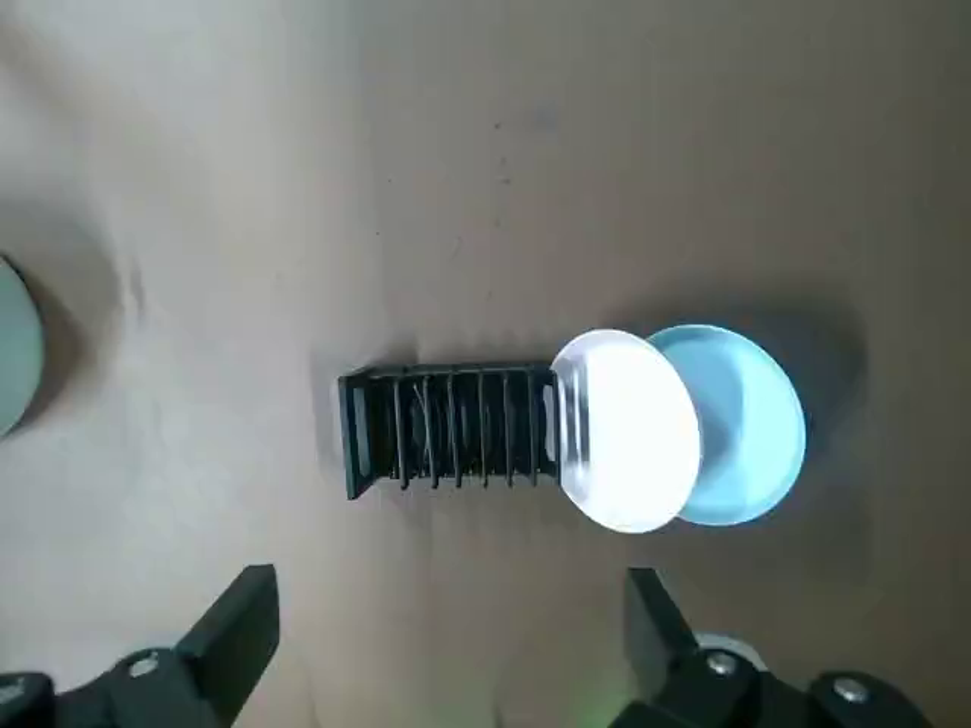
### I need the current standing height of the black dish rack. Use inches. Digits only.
2.6

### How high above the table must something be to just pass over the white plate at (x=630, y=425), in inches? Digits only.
5.3

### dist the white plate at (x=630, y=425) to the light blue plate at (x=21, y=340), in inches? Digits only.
24.7

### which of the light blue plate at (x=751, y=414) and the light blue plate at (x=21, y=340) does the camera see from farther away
light blue plate at (x=21, y=340)

